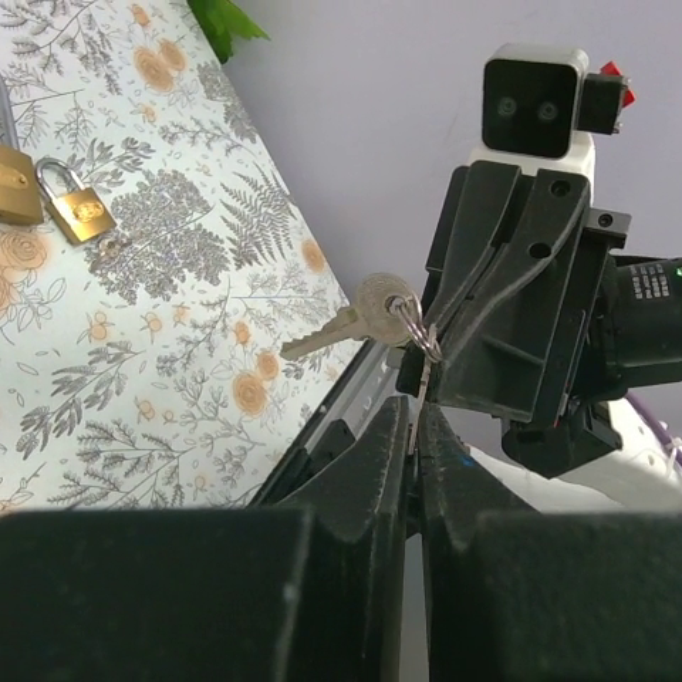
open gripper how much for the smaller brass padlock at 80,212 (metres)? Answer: Around 0.030 metres across.
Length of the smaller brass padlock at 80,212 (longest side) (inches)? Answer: It comes to about 2.4 inches.
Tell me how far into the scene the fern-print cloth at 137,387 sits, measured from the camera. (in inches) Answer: Somewhere near 15.4 inches.
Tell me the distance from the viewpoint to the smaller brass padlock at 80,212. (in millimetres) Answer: The depth is 377 millimetres.
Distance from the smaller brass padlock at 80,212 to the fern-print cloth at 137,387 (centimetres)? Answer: Roughly 12.5 centimetres in a straight line.
